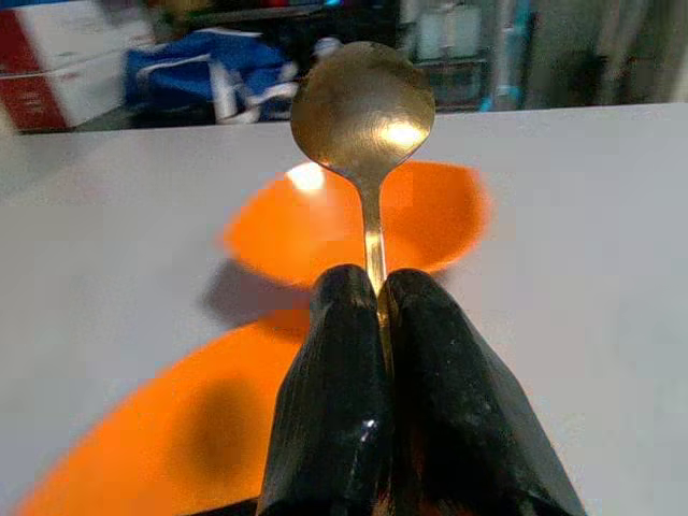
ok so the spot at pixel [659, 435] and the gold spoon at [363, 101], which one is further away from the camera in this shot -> The spot at pixel [659, 435]
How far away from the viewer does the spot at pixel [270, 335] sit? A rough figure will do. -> 27 cm
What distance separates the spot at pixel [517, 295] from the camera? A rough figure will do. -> 28 cm
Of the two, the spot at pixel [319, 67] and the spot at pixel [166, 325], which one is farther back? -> The spot at pixel [166, 325]
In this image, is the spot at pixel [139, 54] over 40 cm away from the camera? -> Yes
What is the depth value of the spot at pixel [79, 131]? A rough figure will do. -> 82 cm
